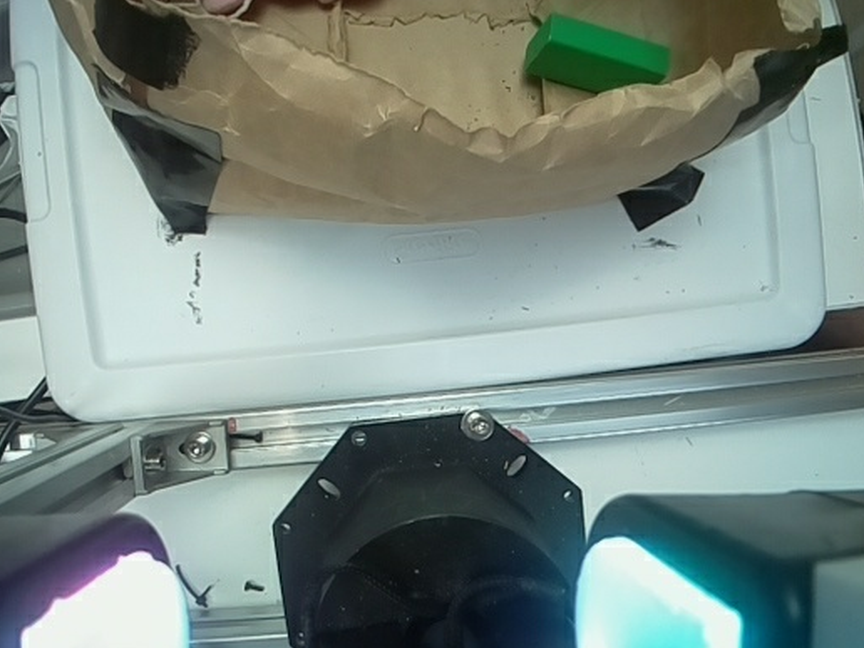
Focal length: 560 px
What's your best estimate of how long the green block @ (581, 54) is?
I'd guess 2.6in.
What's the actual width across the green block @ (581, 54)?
1.1in, roughly.
